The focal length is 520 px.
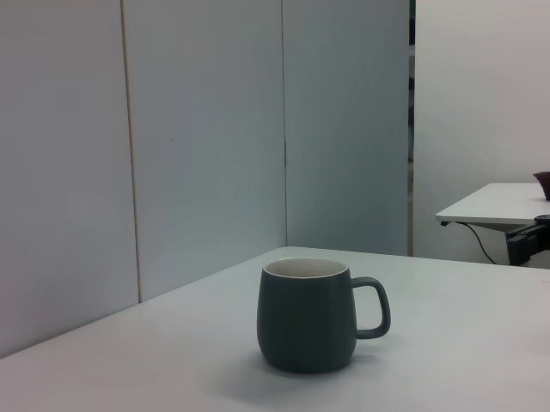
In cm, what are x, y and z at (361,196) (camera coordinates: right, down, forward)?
(19.7, -2.6, 112.1)

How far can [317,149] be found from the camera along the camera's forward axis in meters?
1.017

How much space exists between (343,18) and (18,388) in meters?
0.877

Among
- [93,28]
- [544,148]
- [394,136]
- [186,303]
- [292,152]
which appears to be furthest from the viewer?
[544,148]

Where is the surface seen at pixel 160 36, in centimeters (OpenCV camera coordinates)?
(-13.7, -21.7, 66.5)

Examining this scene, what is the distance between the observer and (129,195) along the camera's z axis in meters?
0.640

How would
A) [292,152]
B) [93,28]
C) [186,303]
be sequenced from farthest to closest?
[292,152] > [186,303] > [93,28]

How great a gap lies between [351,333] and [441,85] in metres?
2.090

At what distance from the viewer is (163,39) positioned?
0.671 metres

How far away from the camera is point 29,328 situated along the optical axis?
0.541 metres

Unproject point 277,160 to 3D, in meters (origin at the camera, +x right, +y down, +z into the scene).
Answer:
(0.014, -0.085, 0.920)

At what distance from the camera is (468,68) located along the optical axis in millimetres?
2264

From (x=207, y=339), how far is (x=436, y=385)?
0.231 meters

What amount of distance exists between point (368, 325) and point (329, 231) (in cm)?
50.2

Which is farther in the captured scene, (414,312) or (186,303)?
(186,303)

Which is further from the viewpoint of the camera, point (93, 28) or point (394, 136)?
point (394, 136)

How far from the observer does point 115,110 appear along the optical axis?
613 mm

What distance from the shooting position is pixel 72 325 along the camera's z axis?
58.5 cm

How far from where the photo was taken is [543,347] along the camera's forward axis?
0.496 metres

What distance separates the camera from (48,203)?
0.549 meters

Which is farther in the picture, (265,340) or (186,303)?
(186,303)

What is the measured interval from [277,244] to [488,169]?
5.433 ft

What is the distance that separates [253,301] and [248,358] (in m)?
0.173
